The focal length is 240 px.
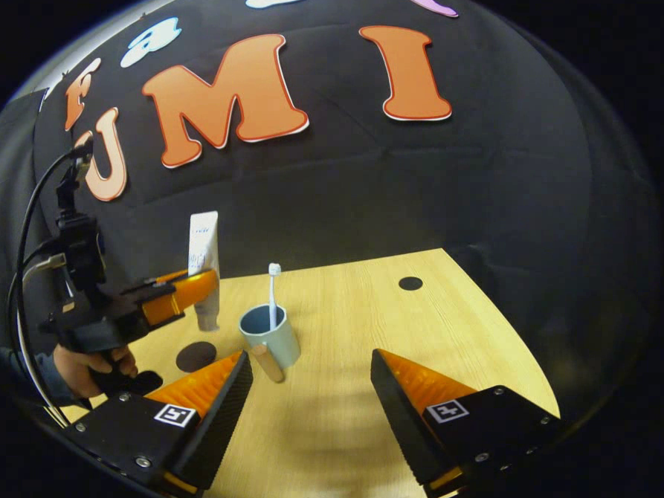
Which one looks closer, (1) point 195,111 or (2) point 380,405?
(2) point 380,405

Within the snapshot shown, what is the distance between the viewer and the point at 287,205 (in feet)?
1.69

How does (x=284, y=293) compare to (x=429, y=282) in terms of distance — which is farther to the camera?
(x=284, y=293)

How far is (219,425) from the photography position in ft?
0.22

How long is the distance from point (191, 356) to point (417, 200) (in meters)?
0.60

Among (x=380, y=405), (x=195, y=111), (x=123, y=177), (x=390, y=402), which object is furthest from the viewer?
(x=123, y=177)

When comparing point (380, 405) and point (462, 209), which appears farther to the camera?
point (462, 209)

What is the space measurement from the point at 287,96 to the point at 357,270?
465 millimetres

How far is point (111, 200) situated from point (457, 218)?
3.190 feet

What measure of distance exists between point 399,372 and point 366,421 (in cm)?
18.8

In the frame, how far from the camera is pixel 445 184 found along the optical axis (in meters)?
0.48

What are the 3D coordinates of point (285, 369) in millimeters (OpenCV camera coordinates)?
(-67, 208, 317)

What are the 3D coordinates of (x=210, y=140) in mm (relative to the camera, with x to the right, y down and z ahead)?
(-254, -271, 415)

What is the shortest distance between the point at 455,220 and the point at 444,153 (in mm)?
186

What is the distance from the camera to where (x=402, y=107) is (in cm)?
38.6

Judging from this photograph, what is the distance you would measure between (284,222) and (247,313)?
0.907 ft

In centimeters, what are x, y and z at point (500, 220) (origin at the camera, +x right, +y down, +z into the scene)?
(45.0, -8.7, 51.2)

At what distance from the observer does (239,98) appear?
1.206 feet

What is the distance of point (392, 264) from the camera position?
1.838 feet

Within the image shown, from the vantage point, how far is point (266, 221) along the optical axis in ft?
1.77

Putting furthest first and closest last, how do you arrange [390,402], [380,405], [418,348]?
[418,348], [380,405], [390,402]

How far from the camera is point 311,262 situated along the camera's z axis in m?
0.61

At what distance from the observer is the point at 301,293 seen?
1.689 ft
